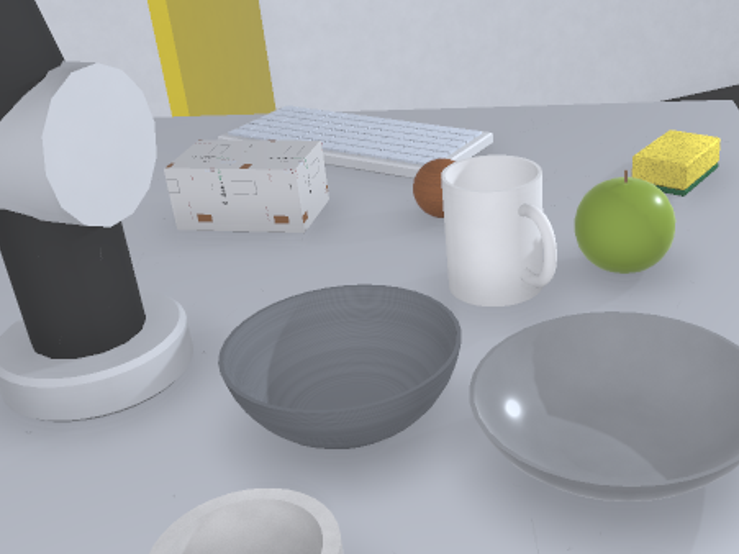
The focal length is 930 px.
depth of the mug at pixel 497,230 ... 70.5 cm
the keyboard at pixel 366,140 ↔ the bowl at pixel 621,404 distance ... 55.7 cm
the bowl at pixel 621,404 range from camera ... 59.6 cm
